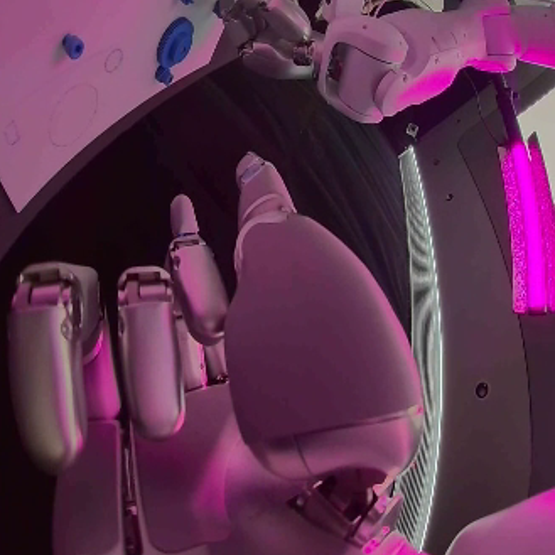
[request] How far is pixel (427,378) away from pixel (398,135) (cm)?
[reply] I'd say 206.8 cm.
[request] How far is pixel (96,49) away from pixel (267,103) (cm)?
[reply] I'd say 95.2 cm.
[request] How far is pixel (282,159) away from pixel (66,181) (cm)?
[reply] I'd say 80.8 cm.
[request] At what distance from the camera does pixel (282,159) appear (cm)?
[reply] 89.6 cm or so.
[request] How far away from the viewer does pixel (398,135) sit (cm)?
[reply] 221.3 cm.
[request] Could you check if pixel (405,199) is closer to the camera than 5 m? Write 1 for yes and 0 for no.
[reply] 1
